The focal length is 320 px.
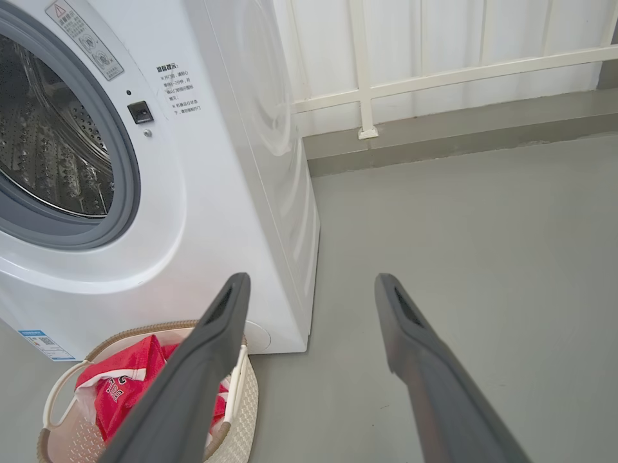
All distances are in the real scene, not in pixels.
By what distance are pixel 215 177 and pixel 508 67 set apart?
130.4cm

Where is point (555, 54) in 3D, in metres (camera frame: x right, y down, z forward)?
(0.899, -0.644, 1.177)

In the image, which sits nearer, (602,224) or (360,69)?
(602,224)

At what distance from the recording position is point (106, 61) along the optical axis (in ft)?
1.16

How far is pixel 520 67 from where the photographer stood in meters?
1.21

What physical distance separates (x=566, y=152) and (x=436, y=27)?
2.100 feet

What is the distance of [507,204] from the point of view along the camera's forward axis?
0.94m

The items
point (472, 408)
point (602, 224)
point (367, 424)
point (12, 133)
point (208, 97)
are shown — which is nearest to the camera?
point (472, 408)

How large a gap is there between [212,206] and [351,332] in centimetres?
40.7

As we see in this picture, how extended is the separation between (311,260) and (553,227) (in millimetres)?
629

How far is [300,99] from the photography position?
4.443ft

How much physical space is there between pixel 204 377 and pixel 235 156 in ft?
1.13

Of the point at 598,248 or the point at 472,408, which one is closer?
the point at 472,408

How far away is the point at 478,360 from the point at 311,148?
3.453 ft

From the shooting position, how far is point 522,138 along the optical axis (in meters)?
1.21

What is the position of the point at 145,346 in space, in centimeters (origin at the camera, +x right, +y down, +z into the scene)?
(-28.0, 19.7, 51.9)

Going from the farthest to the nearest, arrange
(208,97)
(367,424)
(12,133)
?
(12,133) → (367,424) → (208,97)

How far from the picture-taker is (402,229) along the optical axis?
3.077ft

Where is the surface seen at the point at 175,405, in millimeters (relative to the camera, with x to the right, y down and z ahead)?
(-28, 36, 62)

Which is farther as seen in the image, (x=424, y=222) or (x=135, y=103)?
(x=424, y=222)

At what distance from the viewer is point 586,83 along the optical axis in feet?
4.21

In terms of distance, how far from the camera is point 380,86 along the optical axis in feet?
4.20

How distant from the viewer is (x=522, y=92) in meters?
1.32
